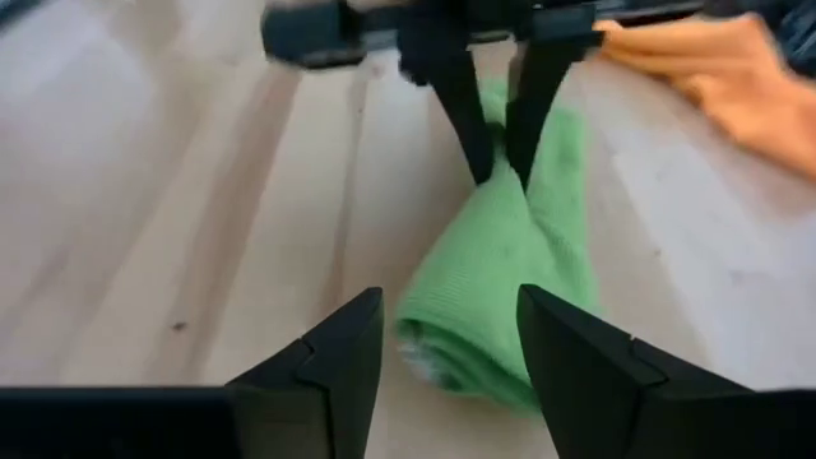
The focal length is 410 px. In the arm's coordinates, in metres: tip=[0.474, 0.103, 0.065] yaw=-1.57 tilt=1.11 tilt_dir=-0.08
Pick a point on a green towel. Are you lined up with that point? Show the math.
Green towel: pixel (511, 244)
Spot straight below the gripper: (403, 402)
Error right in the image ≈ 0.033 m
Error up in the image ≈ 0.045 m
Image right, in the arm's axes = (cos(yaw), sin(yaw)) = (cos(-1.57), sin(-1.57)) = (0.001, -1.000)
Image up, in the arm's axes = (-sin(yaw), cos(yaw)) = (1.000, 0.001)
Move = error right × image right + error up × image up = 0.033 × (0.001, -1.000) + 0.045 × (1.000, 0.001) = (0.045, -0.033) m
Target = tip + move = (0.474, 0.103) + (0.045, -0.033) = (0.519, 0.070) m
Length of the move = √(0.045² + (-0.033)²) = 0.056 m
Lined up (within 0.02 m)? 0.056 ≥ 0.02, so no
